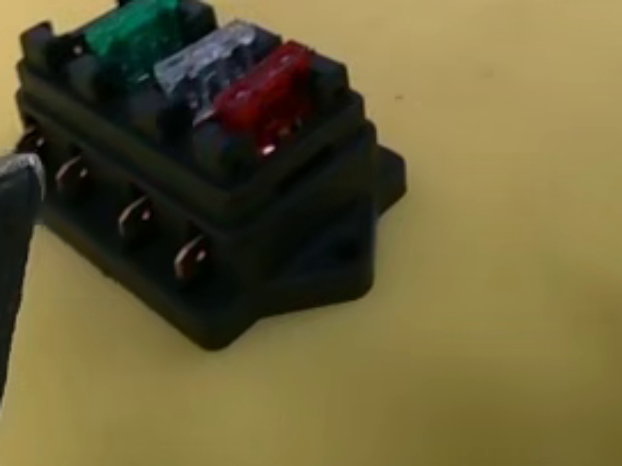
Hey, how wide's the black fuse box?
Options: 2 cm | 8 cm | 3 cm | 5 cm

5 cm

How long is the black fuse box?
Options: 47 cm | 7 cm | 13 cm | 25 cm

7 cm

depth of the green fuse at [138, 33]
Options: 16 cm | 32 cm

16 cm

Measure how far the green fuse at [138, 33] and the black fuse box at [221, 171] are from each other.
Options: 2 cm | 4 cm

4 cm

